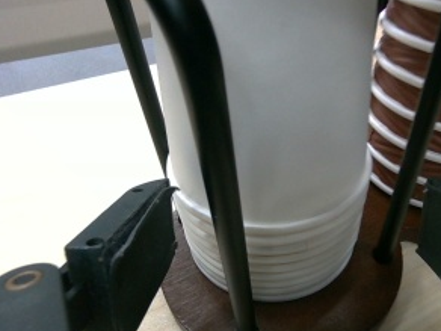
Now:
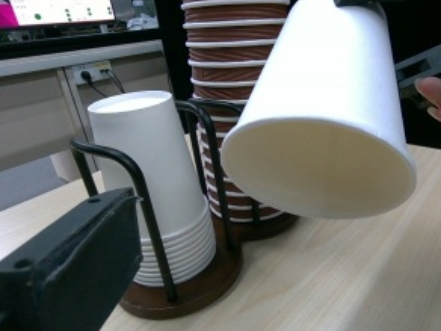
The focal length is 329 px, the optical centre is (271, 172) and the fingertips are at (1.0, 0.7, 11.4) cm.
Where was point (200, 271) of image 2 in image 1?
[310, 292]
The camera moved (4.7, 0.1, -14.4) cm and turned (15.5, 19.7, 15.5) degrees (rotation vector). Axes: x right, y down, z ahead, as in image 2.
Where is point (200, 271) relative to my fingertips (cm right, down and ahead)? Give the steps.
Match in image 1: (310, 292)
Lens distortion: small
With the camera's turn undone = (310, 292) rotated by (-15.5, -19.7, -15.5) degrees = (243, 405)
Parallax in y = 405 − 271 = 134 px
Pixels from centre = 405 − 172 = 233 px
Depth = (focal length × move down − pixels from centre × move ahead) ÷ parallax = (329 × 0.1 − 233 × (-14.4)) ÷ 134 = (32.9 − (-3355.2)) ÷ 134 = 3388.1 ÷ 134 = 25.3 cm
Right of the camera = (x − centre x) × depth ÷ focal length = (200 − 271) × 25.3 ÷ 329 = -5.5 cm
Down from the camera = (y − centre y) × depth ÷ focal length = (271 − 172) × 25.3 ÷ 329 = 7.6 cm
Offset = (right, down, depth) − fingertips = (-5.5, 7.6, 25.3) − (1.0, 0.7, 11.4) = (-6.5, 6.9, 13.9) cm
Would the fingertips close on that exact spot? no
